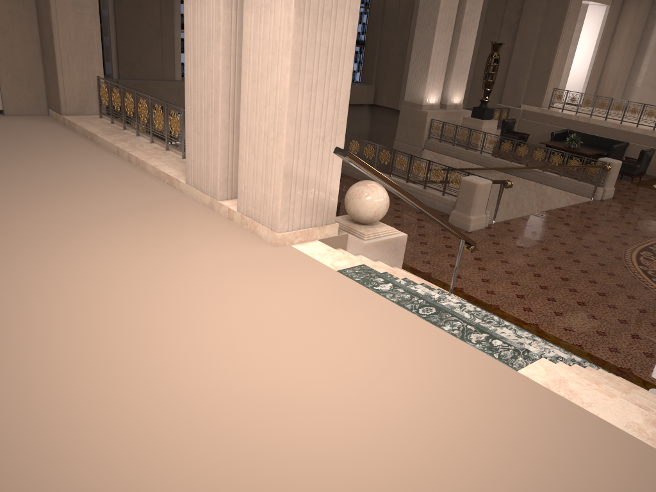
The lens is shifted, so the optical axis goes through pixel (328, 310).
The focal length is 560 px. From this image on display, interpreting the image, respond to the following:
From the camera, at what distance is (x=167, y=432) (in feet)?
9.26

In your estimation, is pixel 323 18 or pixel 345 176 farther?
pixel 345 176

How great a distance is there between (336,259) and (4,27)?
7091mm

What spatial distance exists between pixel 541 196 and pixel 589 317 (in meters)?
7.07

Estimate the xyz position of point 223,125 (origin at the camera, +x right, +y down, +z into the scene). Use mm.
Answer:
(-1022, -1811, 5508)

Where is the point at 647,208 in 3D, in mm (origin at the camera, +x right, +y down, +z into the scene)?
(6818, -2183, 12050)

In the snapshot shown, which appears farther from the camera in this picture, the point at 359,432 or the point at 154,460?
the point at 359,432

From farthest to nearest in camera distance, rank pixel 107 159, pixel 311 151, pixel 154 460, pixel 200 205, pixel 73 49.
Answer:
pixel 73 49 → pixel 107 159 → pixel 200 205 → pixel 311 151 → pixel 154 460

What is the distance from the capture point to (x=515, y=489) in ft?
8.92

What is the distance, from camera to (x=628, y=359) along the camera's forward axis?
603cm

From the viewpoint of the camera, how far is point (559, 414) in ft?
10.9

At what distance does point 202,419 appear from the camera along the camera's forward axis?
2937 mm

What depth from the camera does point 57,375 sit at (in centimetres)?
314

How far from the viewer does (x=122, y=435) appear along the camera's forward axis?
276cm

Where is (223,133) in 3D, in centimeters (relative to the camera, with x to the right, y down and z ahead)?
(-102, -174, 555)

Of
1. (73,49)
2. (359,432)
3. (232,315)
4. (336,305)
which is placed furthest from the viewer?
(73,49)

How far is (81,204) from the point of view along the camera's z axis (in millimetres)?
5663

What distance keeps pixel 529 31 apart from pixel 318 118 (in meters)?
15.5

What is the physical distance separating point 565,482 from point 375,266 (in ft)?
9.77

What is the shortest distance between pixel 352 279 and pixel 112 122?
592 centimetres

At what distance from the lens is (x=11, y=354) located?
327 centimetres

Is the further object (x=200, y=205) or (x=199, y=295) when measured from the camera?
(x=200, y=205)

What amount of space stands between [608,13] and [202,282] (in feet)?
68.2
